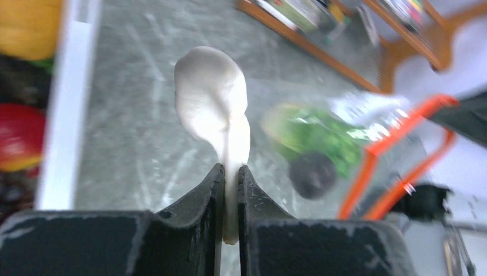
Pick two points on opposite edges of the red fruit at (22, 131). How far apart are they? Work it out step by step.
Real span ~ 6.8 cm
Edges: (22, 105), (22, 169)
Span in pixels = 169 - 105 = 64 px
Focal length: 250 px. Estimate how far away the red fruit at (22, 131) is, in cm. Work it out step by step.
Depth = focal length * real span / span in pixels = 250 * 6.8 / 64 = 26.6 cm
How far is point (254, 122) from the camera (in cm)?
48.3
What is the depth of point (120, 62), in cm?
37.2
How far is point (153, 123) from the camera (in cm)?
38.7
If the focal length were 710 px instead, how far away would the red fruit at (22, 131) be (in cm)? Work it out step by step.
Depth = focal length * real span / span in pixels = 710 * 6.8 / 64 = 75.4 cm
